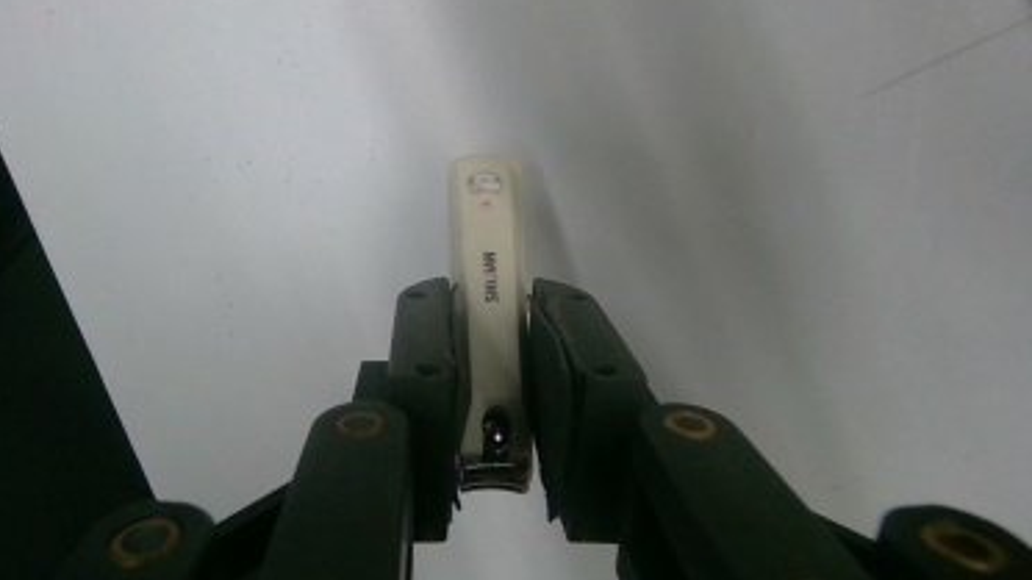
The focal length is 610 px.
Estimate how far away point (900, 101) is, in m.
0.149
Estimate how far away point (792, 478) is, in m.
0.155
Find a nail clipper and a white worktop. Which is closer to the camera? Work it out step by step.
Nail clipper: at (486, 303), depth ≈ 9.7 cm
White worktop: at (755, 192), depth ≈ 15.3 cm
Compare the depths: 9.7 < 15.3
Closer: nail clipper
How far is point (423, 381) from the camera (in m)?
0.076
